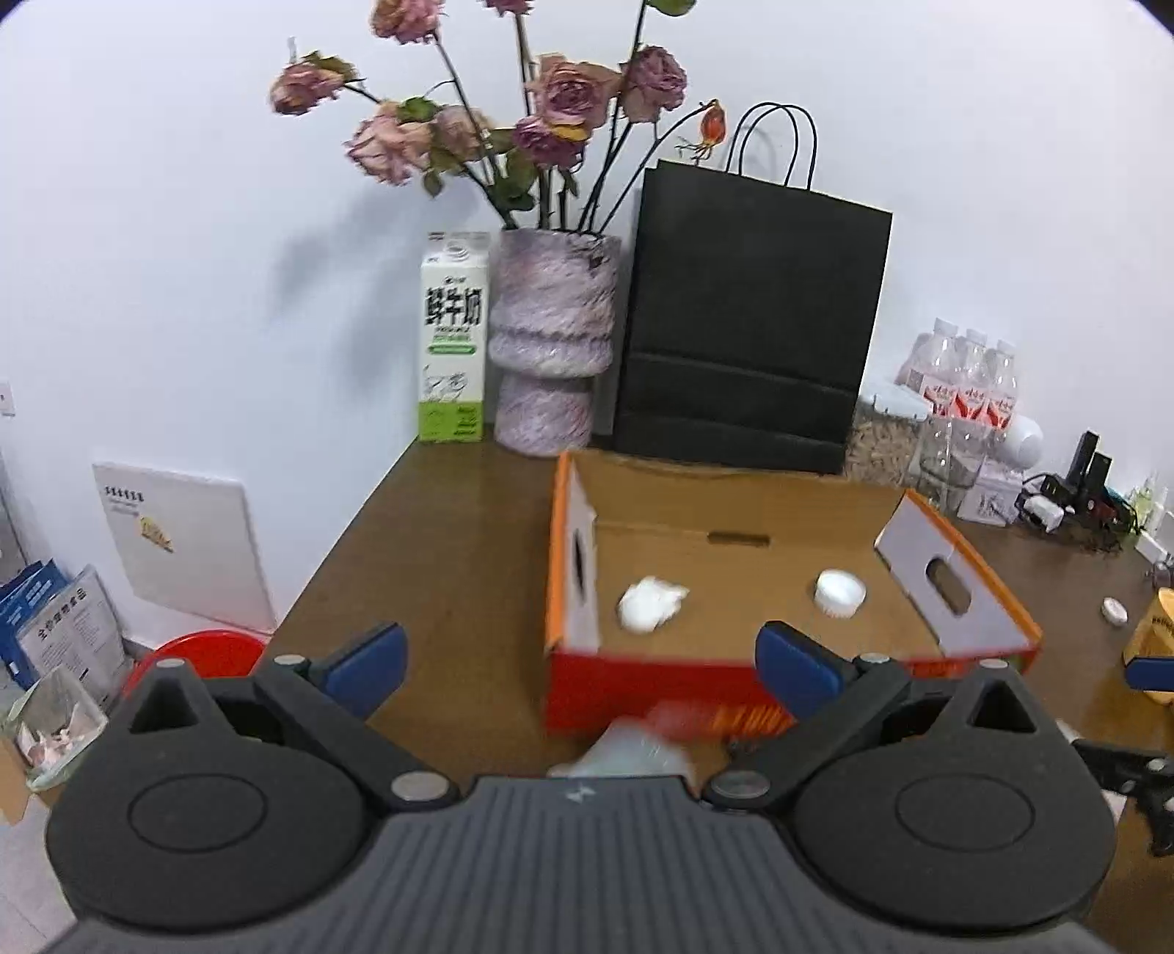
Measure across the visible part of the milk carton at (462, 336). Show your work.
Actual size ≈ 7.1 cm
Edge pixels: (421, 336), (486, 337)
Apparent size = sqrt((486 - 421)^2 + (337 - 336)^2) = 65 px
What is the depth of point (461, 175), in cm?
44.3
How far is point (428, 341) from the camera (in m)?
0.563
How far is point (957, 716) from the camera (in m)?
0.067
